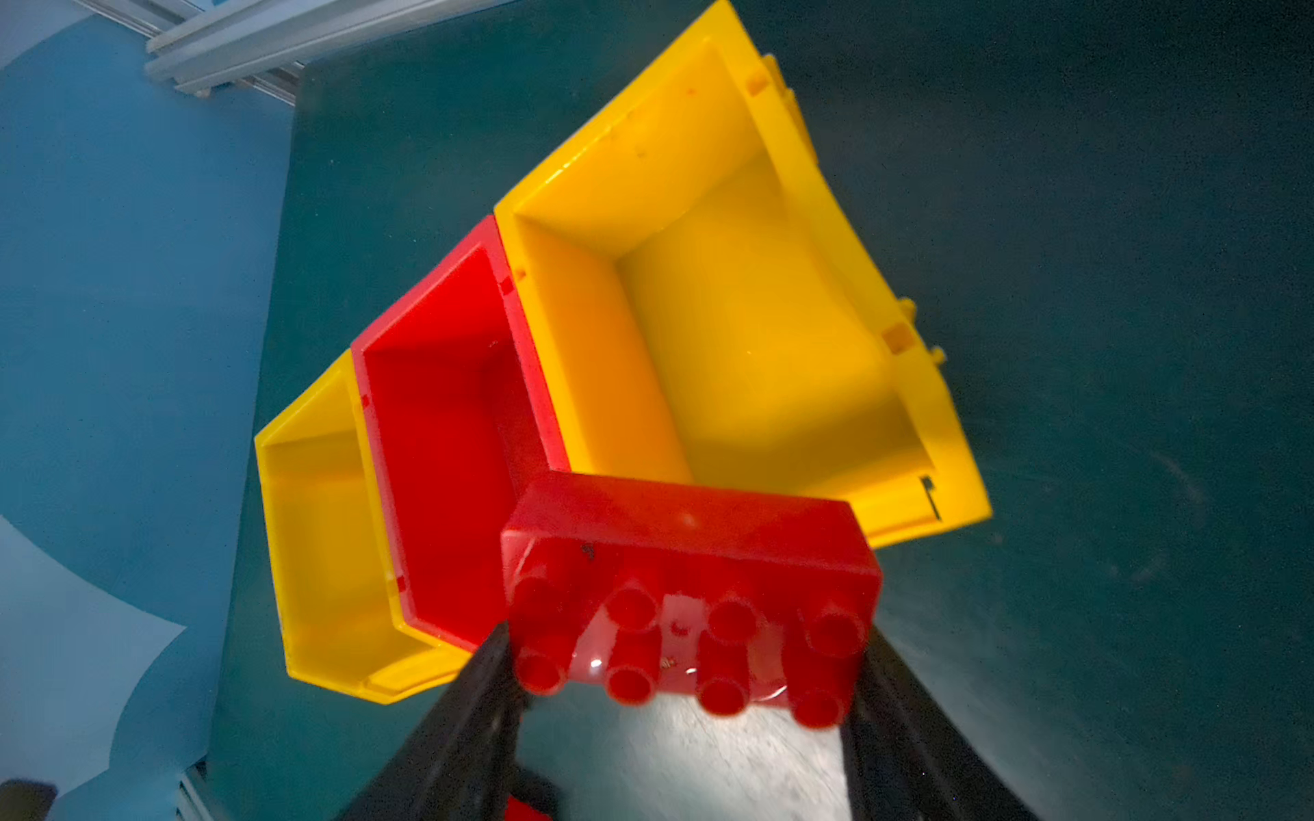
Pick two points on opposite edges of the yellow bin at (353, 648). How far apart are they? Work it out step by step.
Real size ≈ 17.5 cm
Edges: (279, 414), (393, 701)
Size in pixels = √((393 - 279)² + (701 - 414)²) = 309 px
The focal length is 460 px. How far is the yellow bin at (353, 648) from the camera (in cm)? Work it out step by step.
Distance from the camera = focal length × real size / size in pixels = 460 × 17.5 / 309 = 26.1 cm
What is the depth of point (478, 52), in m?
0.326
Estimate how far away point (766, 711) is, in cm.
21.3
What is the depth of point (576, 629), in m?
0.082
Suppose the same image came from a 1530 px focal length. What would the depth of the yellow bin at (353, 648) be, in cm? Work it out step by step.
Distance from the camera = focal length × real size / size in pixels = 1530 × 17.5 / 309 = 86.7 cm
